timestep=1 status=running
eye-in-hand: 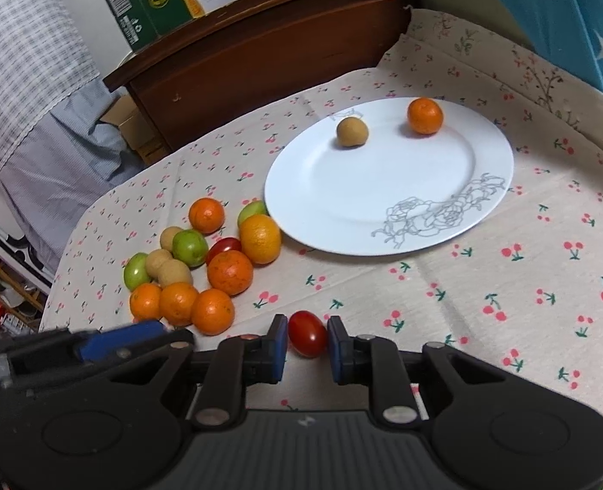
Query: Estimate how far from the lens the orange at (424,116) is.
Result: 9.6 inches
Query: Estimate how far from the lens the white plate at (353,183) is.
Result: 9.9 inches
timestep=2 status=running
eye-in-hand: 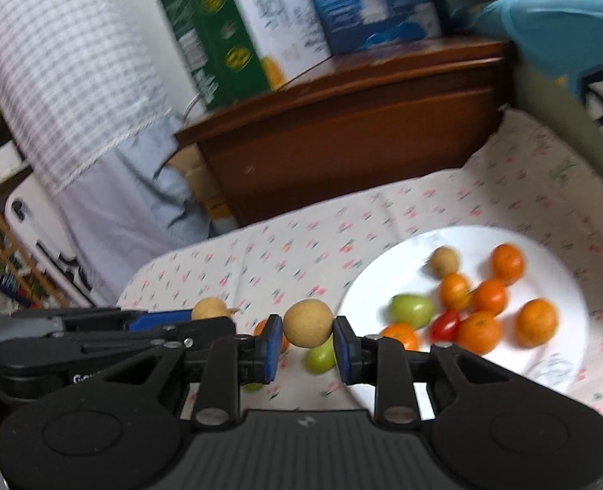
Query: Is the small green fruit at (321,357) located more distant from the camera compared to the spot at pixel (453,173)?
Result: No
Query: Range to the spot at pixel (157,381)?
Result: 2.6 inches
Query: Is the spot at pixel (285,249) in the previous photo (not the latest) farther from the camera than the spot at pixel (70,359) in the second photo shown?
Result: Yes
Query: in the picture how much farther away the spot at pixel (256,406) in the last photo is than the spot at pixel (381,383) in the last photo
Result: 6.6 inches
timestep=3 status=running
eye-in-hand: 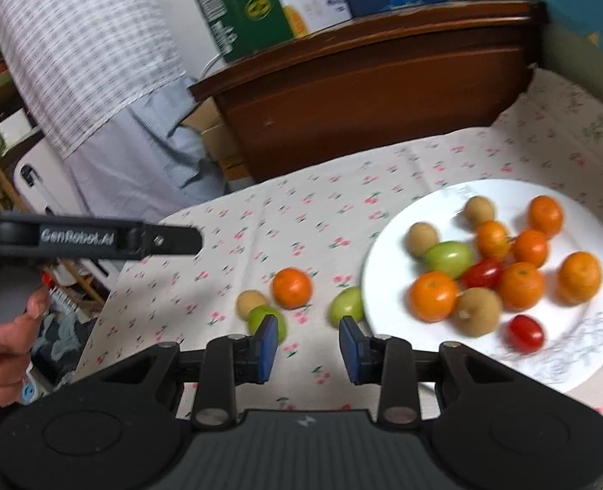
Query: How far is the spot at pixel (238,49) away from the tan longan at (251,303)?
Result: 12.8 inches
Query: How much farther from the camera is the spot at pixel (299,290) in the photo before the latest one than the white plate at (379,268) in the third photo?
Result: 3.6 inches
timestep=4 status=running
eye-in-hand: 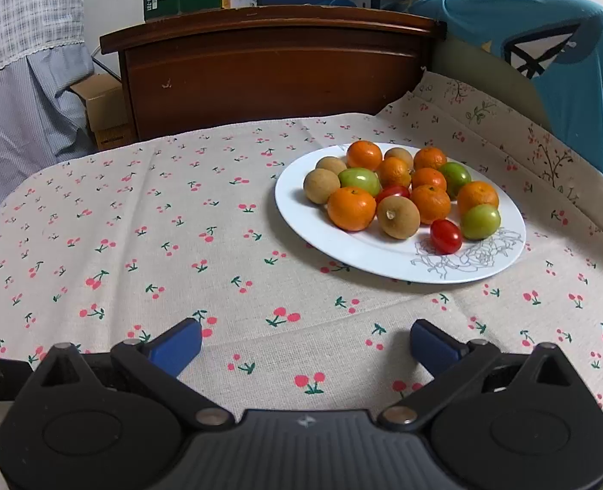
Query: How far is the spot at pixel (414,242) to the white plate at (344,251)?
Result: 2.2 inches
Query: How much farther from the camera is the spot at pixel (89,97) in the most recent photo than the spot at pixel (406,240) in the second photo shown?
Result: 7.5 inches
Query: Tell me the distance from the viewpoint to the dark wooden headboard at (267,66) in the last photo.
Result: 15.4 inches
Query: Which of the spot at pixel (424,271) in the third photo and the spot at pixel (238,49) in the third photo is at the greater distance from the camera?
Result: The spot at pixel (238,49) in the third photo
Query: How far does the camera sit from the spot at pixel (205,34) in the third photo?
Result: 27.8 inches
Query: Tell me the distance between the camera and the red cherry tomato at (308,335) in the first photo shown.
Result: 6.0 inches
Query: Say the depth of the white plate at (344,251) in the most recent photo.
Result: 7.5 inches
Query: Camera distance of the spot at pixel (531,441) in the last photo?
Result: 1.5 inches
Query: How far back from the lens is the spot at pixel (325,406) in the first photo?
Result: 5.8 inches
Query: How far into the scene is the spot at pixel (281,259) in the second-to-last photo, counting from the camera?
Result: 12.1 inches
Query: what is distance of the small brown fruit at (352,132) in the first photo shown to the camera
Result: 10.6 inches
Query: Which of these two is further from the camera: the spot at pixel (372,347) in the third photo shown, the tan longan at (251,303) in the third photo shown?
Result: The tan longan at (251,303) in the third photo shown
